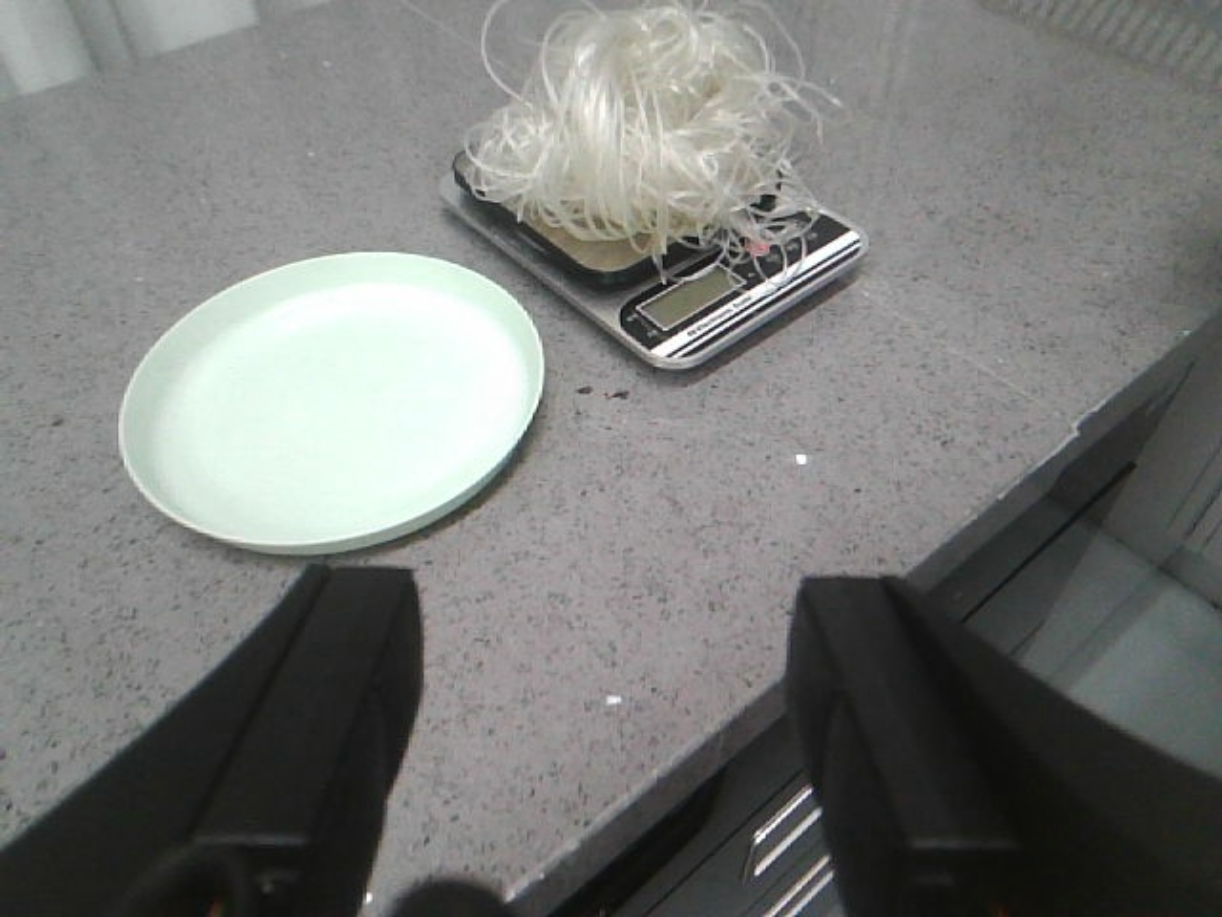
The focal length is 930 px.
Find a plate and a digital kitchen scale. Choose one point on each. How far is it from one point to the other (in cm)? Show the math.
Plate: at (325, 409), depth ≈ 42.6 cm
Digital kitchen scale: at (680, 319), depth ≈ 44.1 cm
Difference across the image ≈ 16.8 cm
Depth difference = 44.1 - 42.6 = 1.5 cm
Total distance = √(difference across the image² + depth difference²) = √(16.8² + 1.5²) = 16.9 cm
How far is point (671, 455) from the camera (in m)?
0.409
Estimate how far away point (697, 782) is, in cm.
33.6
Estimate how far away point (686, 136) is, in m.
0.447
